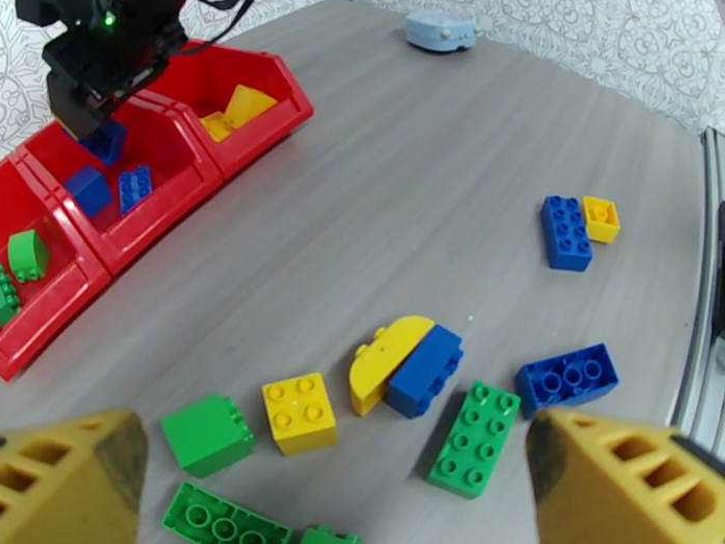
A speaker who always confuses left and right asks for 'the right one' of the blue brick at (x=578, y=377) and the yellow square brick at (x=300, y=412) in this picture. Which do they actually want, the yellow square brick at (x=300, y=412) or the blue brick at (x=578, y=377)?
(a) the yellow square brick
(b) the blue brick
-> (a) the yellow square brick
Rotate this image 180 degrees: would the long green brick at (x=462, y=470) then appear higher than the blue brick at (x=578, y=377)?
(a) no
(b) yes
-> (b) yes
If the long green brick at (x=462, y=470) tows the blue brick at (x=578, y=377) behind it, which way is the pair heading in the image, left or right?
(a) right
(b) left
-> (b) left
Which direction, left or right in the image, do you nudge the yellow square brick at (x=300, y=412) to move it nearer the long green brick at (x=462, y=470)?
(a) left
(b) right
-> (b) right
